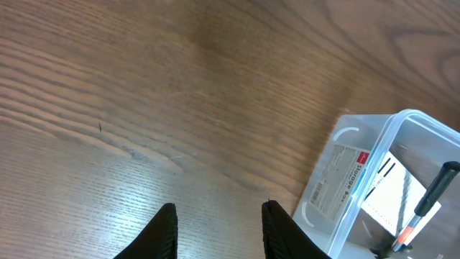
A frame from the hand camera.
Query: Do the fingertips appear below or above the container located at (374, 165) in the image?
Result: below
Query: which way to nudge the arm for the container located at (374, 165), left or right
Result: right
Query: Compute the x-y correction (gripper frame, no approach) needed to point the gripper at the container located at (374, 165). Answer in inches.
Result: right: 5.0 and down: 1.9
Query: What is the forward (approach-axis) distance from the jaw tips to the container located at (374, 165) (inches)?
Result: 4.0
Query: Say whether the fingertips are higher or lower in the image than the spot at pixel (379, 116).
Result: lower
